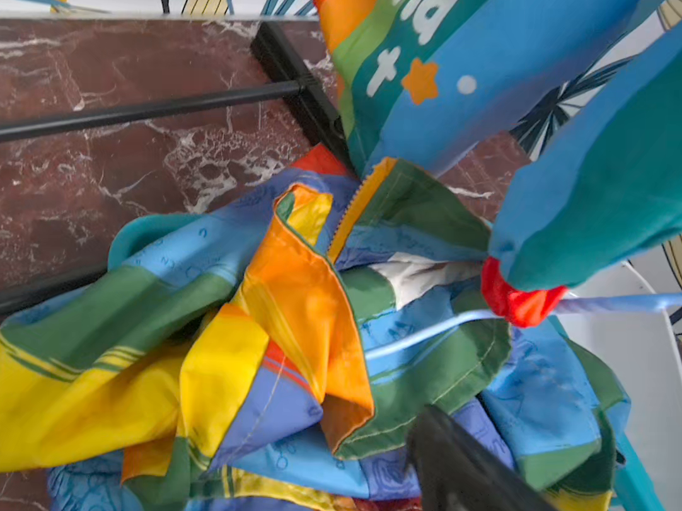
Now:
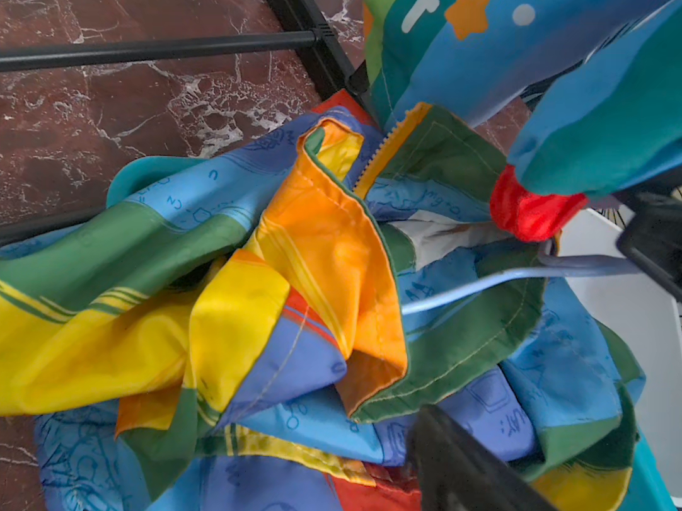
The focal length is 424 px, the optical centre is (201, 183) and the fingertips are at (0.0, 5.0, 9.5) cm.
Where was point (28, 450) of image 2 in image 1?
[41, 505]
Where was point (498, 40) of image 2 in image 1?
[449, 105]
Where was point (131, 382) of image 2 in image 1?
[132, 433]
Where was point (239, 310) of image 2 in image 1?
[224, 362]
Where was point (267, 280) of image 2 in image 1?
[249, 333]
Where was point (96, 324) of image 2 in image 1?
[99, 381]
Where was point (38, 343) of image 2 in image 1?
[48, 401]
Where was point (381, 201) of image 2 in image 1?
[360, 247]
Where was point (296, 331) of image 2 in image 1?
[274, 379]
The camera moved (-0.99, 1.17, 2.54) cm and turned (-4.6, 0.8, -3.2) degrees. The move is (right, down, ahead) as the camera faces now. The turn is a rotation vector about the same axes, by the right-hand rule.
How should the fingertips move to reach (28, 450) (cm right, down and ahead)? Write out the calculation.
Same point in image 1: (41, 505)
Lens distortion: small
With the camera's turn undone = (41, 505) rotated by (4.6, -0.8, 3.2) degrees = (27, 447)
Shift in y = 447 − 450 = -3 px, too small to triangulate
Estimated depth ≈ 27.2 cm
Right of the camera ≈ -11.1 cm
Down from the camera ≈ 16.1 cm
From the fingertips = (right, down, depth) − fingertips = (-11.1, 16.1, 27.2) − (0.0, 5.0, 9.5) = (-11.1, 11.1, 17.7) cm
Between the fingers? no
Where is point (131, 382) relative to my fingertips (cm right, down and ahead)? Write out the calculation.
Same point in image 1: (132, 433)
Lens distortion: small
With the camera's turn undone = (132, 433) rotated by (4.6, -0.8, 3.2) degrees = (117, 386)
Shift in x = 117 − 131 = -14 px
Pixels from centre = 117 − 201 = -84 px
Depth = (focal length × move right − pixels from centre × move ahead) / shift = (424 × (-0.99) − (-84) × 2.54) / (-14) = (-419.76 − (-213.36)) / (-14) = -206.4 / (-14) = 14.7 cm
Right of the camera ≈ -2.4 cm
Down from the camera ≈ 6.5 cm
From the fingertips = (right, down, depth) − fingertips = (-2.4, 6.5, 14.7) − (0.0, 5.0, 9.5) = (-2.4, 1.5, 5.2) cm
Between the fingers? no
